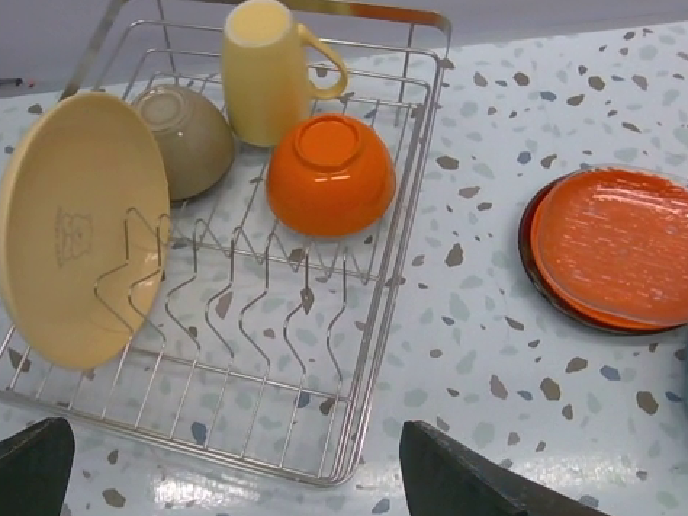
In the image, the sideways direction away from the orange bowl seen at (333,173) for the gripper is left.
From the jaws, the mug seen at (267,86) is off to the right as seen in the photo.
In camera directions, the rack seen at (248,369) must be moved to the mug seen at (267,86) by 1.6 cm to the right, 24.1 cm up and 0.1 cm back.
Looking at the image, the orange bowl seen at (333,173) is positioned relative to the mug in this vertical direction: down.
